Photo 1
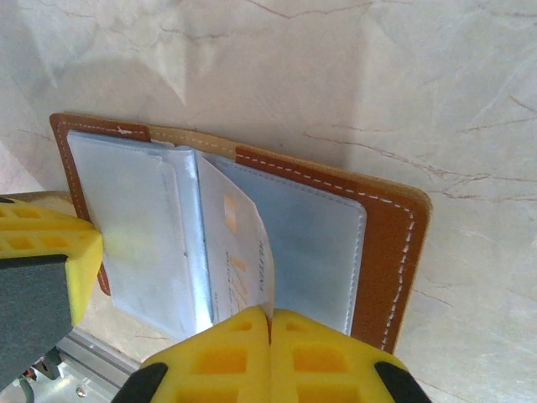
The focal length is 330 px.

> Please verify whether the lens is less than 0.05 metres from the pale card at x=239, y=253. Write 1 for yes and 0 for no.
0
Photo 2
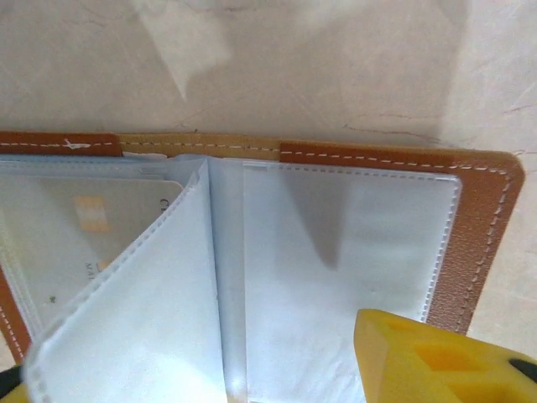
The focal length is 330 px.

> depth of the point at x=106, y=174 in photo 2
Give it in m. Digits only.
0.093
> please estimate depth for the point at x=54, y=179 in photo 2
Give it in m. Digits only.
0.095
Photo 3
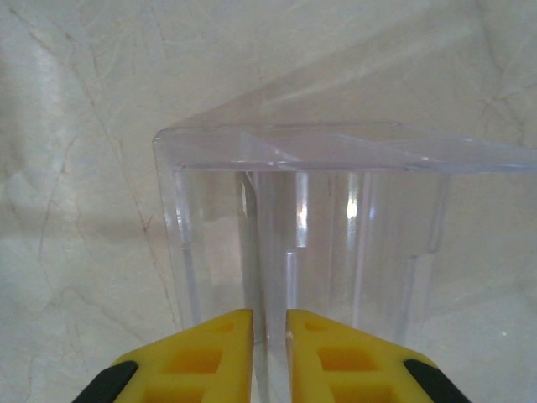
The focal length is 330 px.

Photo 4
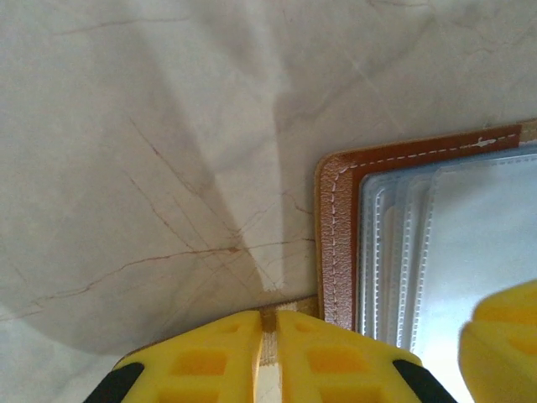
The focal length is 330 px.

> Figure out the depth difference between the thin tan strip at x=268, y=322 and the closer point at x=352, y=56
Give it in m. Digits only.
0.021
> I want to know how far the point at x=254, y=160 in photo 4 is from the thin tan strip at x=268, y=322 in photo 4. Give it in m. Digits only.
0.047
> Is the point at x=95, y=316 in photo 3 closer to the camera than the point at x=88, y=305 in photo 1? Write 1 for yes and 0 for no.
1
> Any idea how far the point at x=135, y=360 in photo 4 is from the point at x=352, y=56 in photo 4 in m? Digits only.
0.078
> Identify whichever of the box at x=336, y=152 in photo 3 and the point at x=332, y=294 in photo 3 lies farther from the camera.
point at x=332, y=294 in photo 3
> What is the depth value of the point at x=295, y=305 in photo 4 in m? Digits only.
0.092
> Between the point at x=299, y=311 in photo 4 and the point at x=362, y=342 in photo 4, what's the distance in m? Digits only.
0.026
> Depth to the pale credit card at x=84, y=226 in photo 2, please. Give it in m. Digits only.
0.100
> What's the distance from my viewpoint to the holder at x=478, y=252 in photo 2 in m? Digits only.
0.101
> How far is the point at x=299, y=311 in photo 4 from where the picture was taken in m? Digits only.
0.093
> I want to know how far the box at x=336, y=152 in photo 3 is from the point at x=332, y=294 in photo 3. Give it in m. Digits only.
0.068
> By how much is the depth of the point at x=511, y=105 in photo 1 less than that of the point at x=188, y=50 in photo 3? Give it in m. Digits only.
0.044
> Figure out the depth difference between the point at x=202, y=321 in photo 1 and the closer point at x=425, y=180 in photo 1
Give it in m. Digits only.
0.057
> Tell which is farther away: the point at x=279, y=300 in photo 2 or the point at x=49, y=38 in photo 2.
point at x=279, y=300 in photo 2
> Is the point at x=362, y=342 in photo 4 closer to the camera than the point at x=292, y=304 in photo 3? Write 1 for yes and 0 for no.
1
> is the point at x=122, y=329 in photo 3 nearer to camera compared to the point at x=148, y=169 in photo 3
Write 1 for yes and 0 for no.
0
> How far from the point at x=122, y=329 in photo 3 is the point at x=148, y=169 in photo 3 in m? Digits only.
0.084
